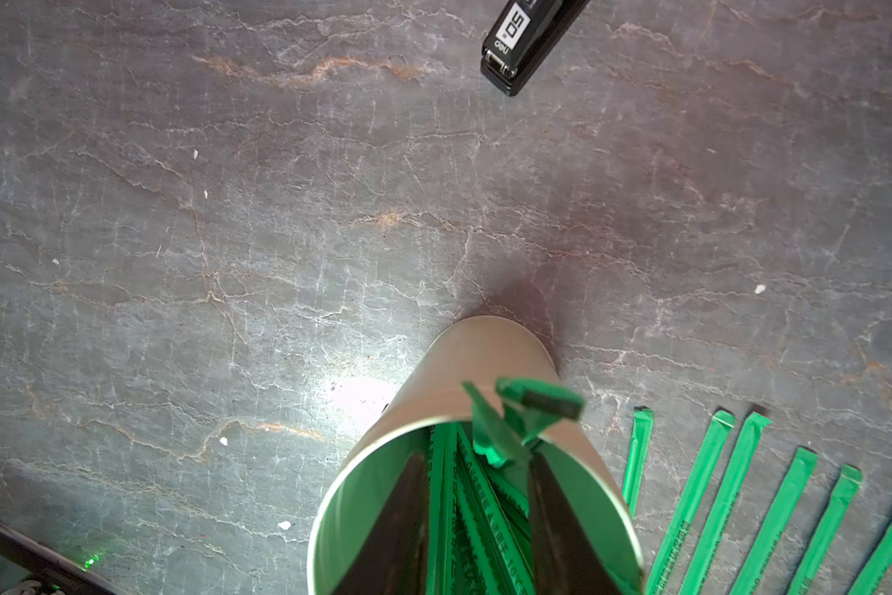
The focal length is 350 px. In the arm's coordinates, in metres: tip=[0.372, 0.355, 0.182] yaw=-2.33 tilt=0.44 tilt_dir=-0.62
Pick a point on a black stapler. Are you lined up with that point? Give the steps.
Black stapler: at (526, 32)
Going straight down, the gripper lands at: (497, 346)
Offset right in the picture ≈ 0.017 m
Offset up in the picture ≈ 0.187 m
Picture right, in the arm's axes = (cos(yaw), sin(yaw)) = (cos(-2.33), sin(-2.33)) = (-0.688, -0.725)
Picture up, in the arm's axes = (-sin(yaw), cos(yaw)) = (0.725, -0.688)
Move = offset right · picture right + offset up · picture up = 0.017 · (-0.688, -0.725) + 0.187 · (0.725, -0.688) = (0.124, -0.141) m
Goal = tip + move = (0.372, 0.355) + (0.124, -0.141) = (0.496, 0.214) m
Distance to move = √(0.124² + (-0.141)²) = 0.188 m
Lined up (within 0.02 m)? 0.188 ≥ 0.02, so no
